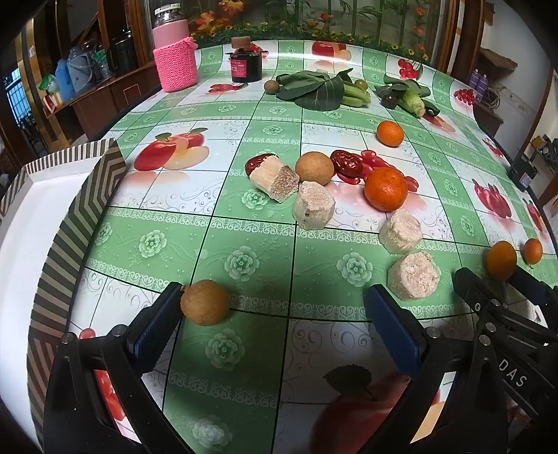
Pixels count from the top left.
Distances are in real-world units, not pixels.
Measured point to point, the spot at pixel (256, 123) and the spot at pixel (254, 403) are 246 mm apart.
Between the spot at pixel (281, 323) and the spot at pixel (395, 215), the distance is 95 mm.
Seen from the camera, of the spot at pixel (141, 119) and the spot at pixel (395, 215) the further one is the spot at pixel (141, 119).
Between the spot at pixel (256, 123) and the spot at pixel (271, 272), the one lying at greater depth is the spot at pixel (256, 123).
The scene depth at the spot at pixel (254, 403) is 77 mm.
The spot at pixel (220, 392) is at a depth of 80 mm.
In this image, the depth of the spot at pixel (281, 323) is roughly 104 mm.
